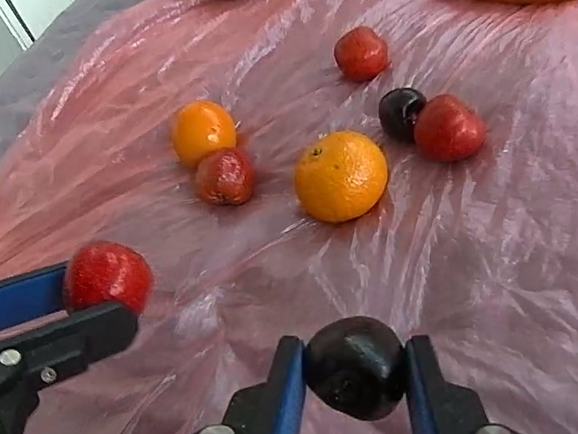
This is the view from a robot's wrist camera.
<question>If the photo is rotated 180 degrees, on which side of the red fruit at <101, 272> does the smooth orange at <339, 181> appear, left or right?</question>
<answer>Left</answer>
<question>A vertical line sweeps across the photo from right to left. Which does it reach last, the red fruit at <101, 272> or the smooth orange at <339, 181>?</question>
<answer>The red fruit</answer>
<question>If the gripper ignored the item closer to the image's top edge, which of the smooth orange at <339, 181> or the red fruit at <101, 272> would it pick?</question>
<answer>The red fruit</answer>
